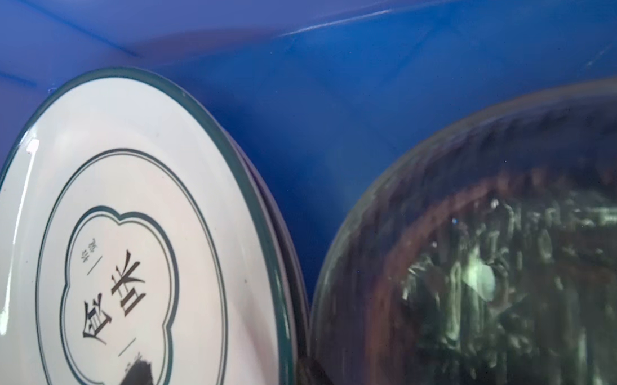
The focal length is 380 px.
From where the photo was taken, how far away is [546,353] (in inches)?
3.94

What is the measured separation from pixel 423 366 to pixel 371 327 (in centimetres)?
1.4

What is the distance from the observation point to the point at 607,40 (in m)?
0.11

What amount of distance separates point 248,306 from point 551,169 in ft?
0.26

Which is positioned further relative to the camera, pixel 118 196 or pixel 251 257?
pixel 118 196

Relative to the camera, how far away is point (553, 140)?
93 millimetres

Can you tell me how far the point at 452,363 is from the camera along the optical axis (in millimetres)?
106

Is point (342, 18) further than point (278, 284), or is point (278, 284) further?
point (342, 18)

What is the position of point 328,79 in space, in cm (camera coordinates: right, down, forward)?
(0.6, -3.9, 14.0)

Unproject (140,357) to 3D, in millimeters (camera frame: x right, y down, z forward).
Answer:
(-66, 61, 141)

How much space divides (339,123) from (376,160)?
1.8 centimetres

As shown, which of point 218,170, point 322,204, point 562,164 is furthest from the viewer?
point 322,204

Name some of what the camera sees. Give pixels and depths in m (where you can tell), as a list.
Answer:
- glass plates (553, 310)
- emblem plate (121, 223): 0.145 m

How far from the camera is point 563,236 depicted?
9.7 centimetres

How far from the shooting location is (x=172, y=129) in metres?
0.12

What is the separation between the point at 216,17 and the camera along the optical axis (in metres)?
0.13

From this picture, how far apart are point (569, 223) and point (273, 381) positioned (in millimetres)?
79

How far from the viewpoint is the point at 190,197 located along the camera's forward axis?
126mm
